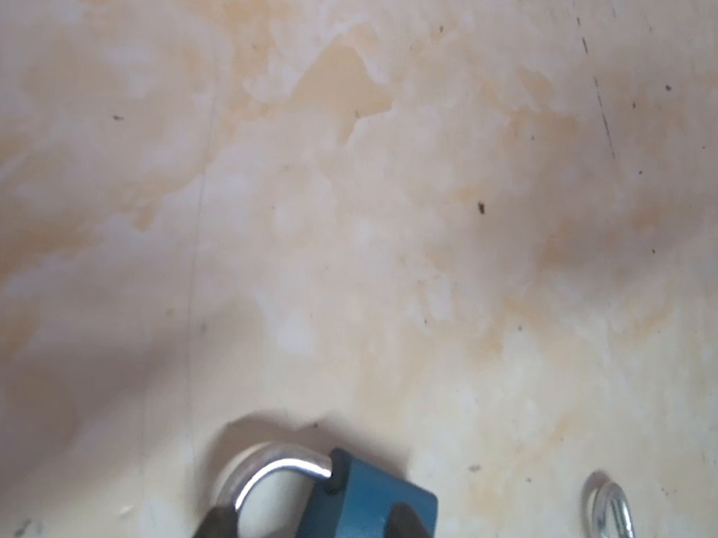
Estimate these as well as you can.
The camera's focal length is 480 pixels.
lens-to-point at (449, 176) distance: 19 centimeters
true distance the point at (449, 176) to the point at (212, 88): 10 centimeters
more distant: the point at (212, 88) or the point at (400, 412): The point at (400, 412)
